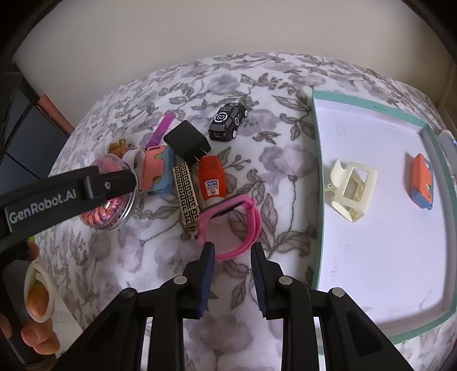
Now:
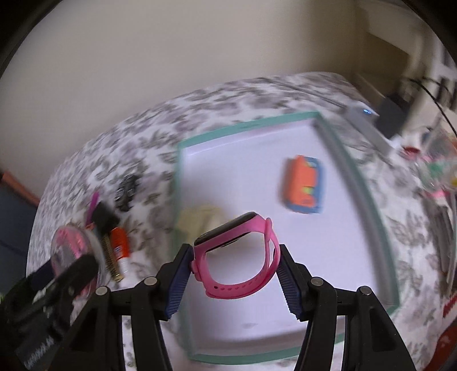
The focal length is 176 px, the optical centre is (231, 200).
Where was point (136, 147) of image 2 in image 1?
[237, 81]
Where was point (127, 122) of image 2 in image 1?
[217, 59]
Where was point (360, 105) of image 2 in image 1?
[450, 133]
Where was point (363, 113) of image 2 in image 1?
[452, 141]
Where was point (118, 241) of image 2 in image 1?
[211, 173]
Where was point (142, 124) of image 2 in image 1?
[241, 64]
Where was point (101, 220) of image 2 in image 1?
[184, 143]
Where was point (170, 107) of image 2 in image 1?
[276, 58]
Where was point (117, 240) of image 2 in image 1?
[210, 172]
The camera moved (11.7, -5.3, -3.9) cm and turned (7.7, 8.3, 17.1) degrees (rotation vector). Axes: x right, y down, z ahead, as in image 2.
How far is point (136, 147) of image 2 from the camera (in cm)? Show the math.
Same point in image 1: (237, 81)
Lens distortion: too large to triangulate
Depth by eye: about 33.0 cm
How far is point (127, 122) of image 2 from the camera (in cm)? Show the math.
Same point in image 1: (217, 59)
Lens distortion: too large to triangulate
Depth by eye: about 41.3 cm
